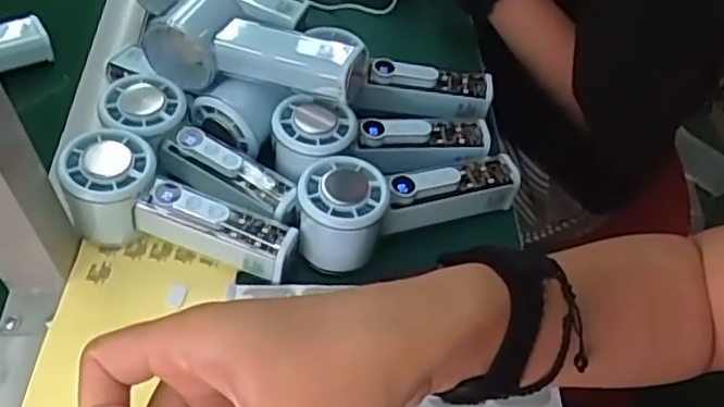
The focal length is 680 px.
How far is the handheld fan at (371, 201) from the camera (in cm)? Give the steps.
Endpoints: (296, 190), (519, 185)
Physical size: about 14.9 cm
Size in the image = sqrt((519 - 296)^2 + (190 - 185)^2) = 223 px
Distance from the camera = focal length * physical size / size in the image = 680 * 14.9 / 223 = 45.4 cm
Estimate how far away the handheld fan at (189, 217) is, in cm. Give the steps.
Endpoints: (60, 155), (279, 283)
Physical size: about 16.5 cm
Size in the image = sqrt((279 - 60)^2 + (283 - 155)^2) = 254 px
Distance from the camera = focal length * physical size / size in the image = 680 * 16.5 / 254 = 44.2 cm
